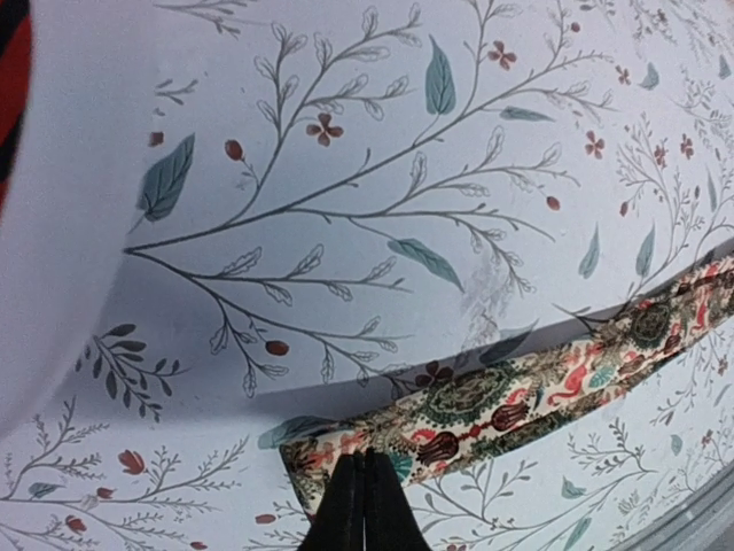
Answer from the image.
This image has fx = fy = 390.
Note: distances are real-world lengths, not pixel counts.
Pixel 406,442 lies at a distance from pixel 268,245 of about 9 centimetres.
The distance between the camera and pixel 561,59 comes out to 15 centimetres.
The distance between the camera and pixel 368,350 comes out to 14 centimetres.
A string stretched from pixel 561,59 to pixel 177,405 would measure 23 centimetres.
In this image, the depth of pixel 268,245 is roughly 13 centimetres.
